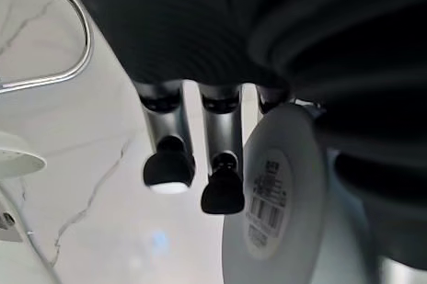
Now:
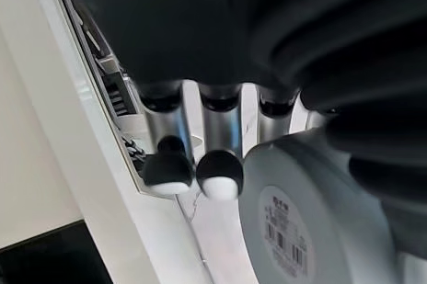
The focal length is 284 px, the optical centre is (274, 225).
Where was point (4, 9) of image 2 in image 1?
out of view
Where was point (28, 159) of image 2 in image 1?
out of view
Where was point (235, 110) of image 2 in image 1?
on the gripper
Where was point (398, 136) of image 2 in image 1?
on the gripper
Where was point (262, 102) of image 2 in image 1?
on the gripper
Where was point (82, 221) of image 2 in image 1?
out of view
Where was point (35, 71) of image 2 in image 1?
out of view
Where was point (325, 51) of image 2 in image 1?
on the gripper
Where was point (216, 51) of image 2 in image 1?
on the gripper
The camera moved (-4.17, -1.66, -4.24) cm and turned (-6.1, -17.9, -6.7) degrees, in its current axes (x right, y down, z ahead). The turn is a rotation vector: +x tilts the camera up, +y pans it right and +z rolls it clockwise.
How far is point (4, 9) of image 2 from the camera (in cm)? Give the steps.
In image 1: out of view, so can't triangulate
Depth by eye ~ 23.0 cm
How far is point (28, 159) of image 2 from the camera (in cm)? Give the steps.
In image 1: out of view, so can't triangulate
Depth by eye ~ 27.4 cm
